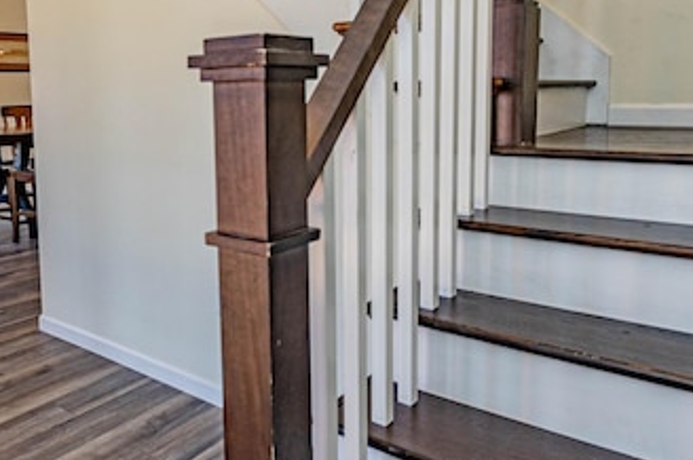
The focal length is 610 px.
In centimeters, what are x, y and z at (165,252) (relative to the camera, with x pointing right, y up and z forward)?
(-72, -8, 238)

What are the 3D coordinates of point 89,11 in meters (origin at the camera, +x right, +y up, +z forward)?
(-1.08, 0.91, 2.36)

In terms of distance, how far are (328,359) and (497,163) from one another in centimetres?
90

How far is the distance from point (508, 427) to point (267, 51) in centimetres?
95

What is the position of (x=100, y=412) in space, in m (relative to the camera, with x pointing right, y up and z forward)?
(-0.91, -0.66, 2.24)

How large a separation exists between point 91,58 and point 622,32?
2180mm

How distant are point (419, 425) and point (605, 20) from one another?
1.97 metres

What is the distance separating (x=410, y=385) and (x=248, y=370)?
553 millimetres

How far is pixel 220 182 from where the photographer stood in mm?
876

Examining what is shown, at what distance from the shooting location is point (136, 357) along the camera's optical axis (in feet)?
8.41

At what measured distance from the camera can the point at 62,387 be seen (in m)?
2.40

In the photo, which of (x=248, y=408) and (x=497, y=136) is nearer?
(x=248, y=408)

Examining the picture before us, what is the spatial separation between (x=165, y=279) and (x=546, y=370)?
155cm

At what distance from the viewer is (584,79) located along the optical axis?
260 centimetres

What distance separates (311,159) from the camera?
2.98 ft

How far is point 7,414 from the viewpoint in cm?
219

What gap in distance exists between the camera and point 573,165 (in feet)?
5.37

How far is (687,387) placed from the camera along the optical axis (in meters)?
1.19

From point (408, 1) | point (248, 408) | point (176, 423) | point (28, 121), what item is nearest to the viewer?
point (248, 408)

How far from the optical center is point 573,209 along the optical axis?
1.66m

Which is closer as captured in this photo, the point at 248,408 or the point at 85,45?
the point at 248,408

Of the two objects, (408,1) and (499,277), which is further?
(499,277)

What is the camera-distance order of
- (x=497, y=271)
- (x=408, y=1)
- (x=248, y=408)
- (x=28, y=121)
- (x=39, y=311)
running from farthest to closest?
1. (x=28, y=121)
2. (x=39, y=311)
3. (x=497, y=271)
4. (x=408, y=1)
5. (x=248, y=408)
